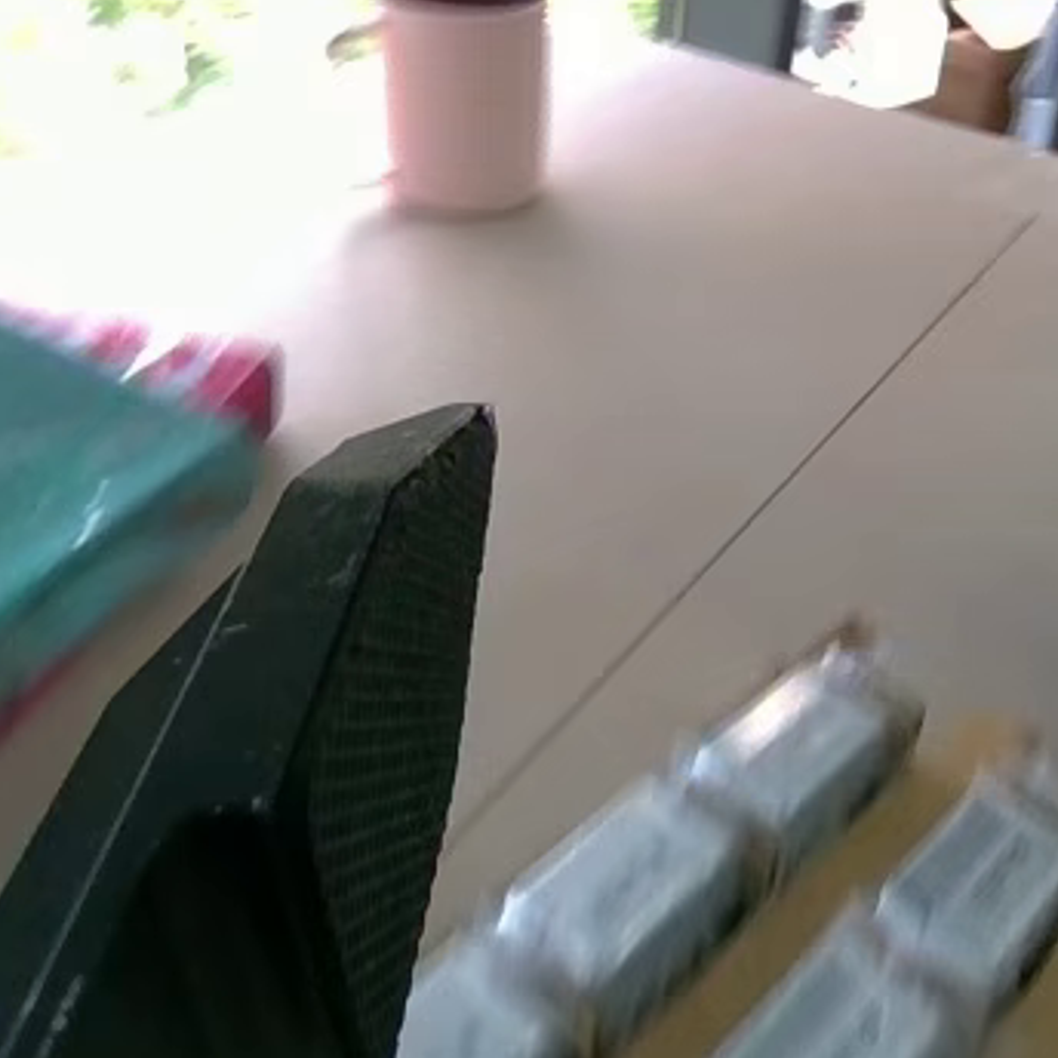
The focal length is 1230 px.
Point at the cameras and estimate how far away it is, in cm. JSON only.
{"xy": [733, 835], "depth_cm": 21.7}
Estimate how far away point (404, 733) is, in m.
0.075
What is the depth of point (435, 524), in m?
0.086
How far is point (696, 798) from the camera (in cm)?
22.0
